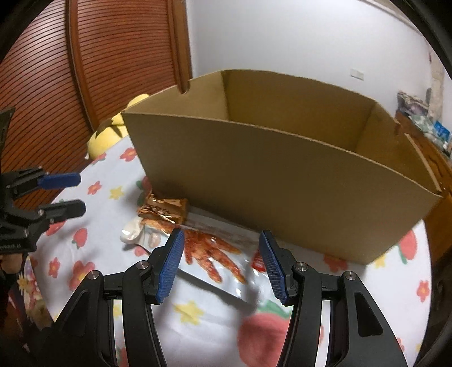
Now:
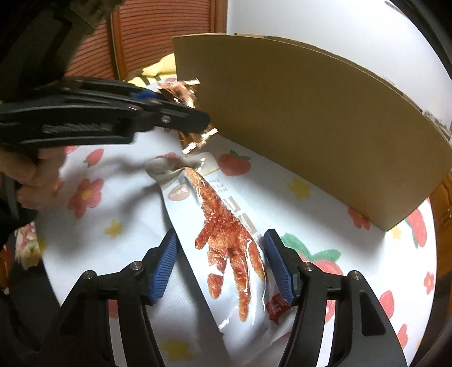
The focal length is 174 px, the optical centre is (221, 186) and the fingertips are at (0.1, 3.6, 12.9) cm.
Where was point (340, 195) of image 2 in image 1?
[315, 246]
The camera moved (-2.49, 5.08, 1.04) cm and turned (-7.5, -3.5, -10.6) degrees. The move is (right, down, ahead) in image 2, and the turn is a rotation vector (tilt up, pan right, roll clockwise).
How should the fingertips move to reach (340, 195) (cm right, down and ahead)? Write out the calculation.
Match in image 1: (315, 246)
Lens distortion: too large to triangulate
Depth ≈ 14.5 cm
Right of the camera ≈ 11.9 cm
Down from the camera ≈ 0.8 cm
Offset = (right, down, depth) - fingertips = (11.9, 0.8, 14.5) - (0.1, 3.6, 12.9) = (11.8, -2.8, 1.6) cm
Between the fingers? no
